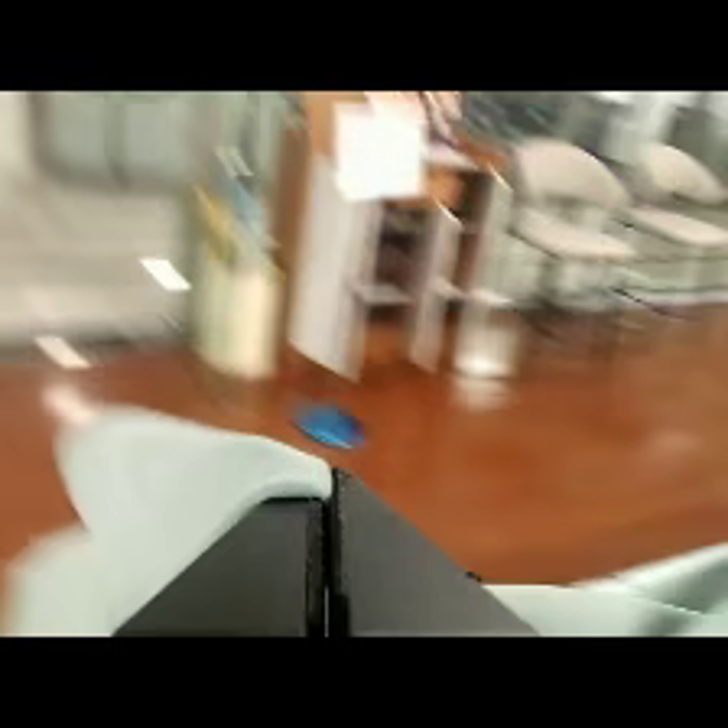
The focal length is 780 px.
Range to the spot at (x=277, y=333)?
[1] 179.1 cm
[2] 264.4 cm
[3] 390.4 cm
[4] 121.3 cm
[2]
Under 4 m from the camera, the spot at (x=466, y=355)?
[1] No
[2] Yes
[2]
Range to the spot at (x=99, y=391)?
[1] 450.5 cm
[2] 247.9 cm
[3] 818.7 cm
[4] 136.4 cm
[2]
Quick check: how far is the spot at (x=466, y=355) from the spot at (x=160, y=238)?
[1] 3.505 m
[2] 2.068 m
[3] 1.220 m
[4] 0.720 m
[3]
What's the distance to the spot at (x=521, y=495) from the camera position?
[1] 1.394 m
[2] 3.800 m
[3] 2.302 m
[3]
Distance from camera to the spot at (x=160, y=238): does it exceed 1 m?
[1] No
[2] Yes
[2]
